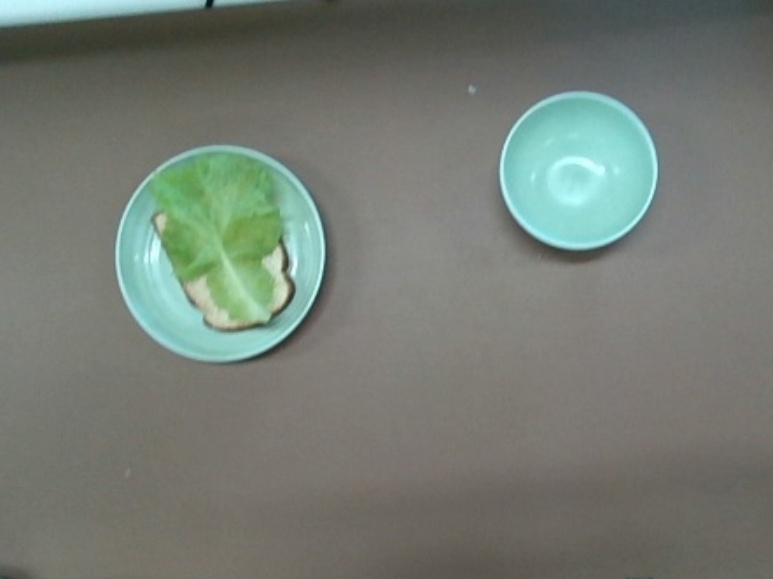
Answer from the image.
**Quick one: depth of the pale green bowl @ <579, 168>? A rough figure will do.**
62 centimetres

**I'm curious how wide the pale green bowl @ <579, 168> is. A rough figure will do.**
14 centimetres

